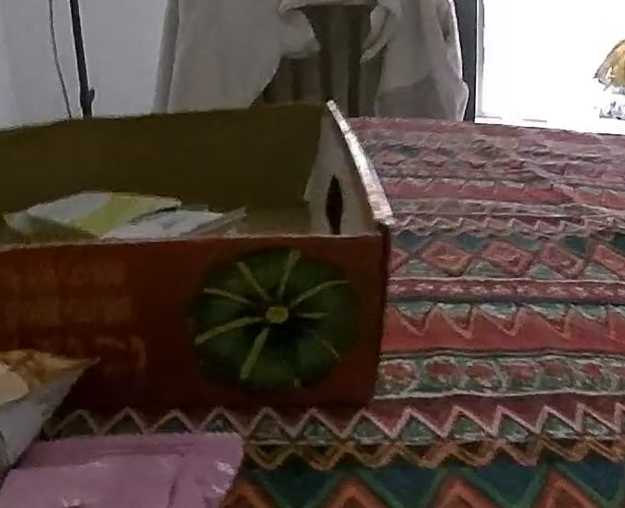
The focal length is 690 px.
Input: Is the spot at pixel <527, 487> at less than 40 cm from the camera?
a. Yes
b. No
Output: a. Yes
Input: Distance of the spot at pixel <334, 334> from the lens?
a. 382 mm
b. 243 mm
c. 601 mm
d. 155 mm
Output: b. 243 mm
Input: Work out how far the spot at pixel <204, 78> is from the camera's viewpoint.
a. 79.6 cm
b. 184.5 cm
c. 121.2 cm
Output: c. 121.2 cm
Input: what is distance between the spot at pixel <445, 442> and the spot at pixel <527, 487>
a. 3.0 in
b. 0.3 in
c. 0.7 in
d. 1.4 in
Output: d. 1.4 in
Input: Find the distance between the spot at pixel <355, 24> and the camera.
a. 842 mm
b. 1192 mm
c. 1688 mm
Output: b. 1192 mm
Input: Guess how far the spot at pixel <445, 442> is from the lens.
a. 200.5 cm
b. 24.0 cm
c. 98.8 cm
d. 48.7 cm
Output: b. 24.0 cm
